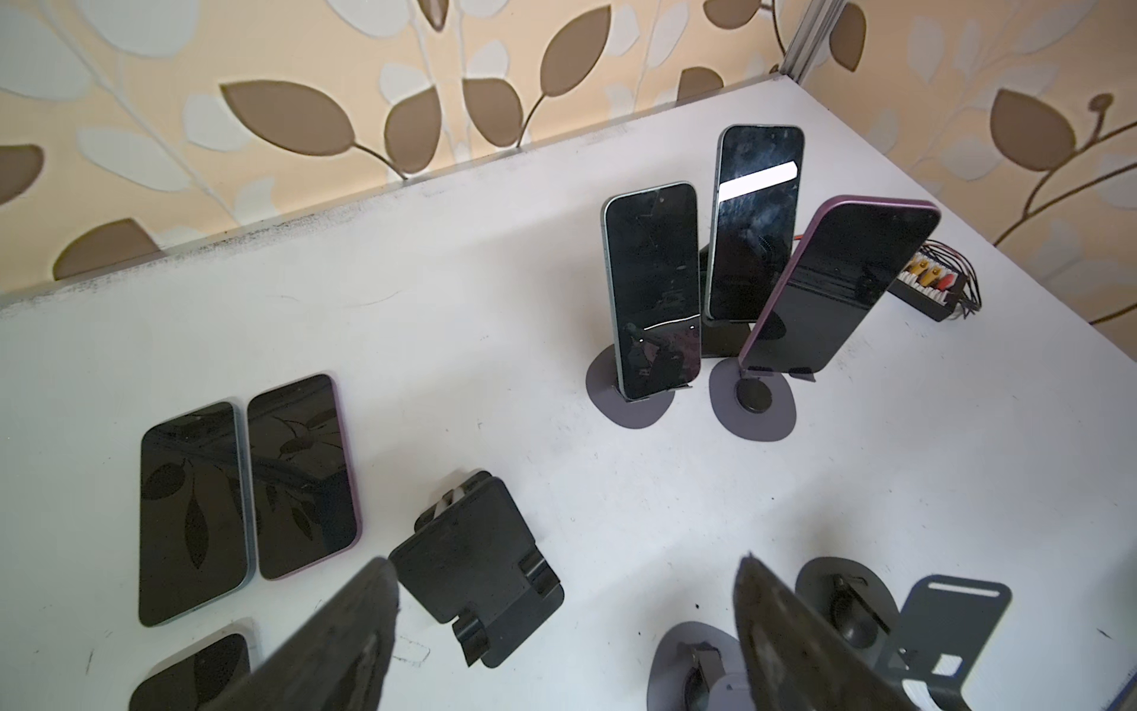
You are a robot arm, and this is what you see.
Operator: Length of the dark phone near 652,289, in centimetres? Roughly is fine.
Robot: 15
Operator: what is distance of the empty black folding stand near 477,572 to the camera
(in centimetres) Roughly is fine.
Robot: 23
